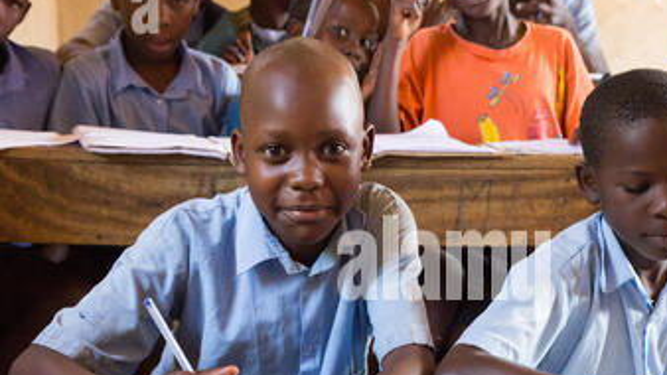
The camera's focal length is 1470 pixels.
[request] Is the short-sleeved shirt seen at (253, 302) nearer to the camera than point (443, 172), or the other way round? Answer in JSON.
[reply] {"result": "short-sleeved shirt seen at (253, 302)"}
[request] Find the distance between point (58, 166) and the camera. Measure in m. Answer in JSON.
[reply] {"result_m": 1.930}
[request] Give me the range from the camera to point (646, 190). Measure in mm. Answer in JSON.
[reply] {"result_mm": 1503}
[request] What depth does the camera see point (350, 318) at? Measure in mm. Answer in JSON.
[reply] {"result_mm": 1518}
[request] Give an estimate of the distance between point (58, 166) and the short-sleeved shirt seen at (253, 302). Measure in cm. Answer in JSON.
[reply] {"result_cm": 55.8}
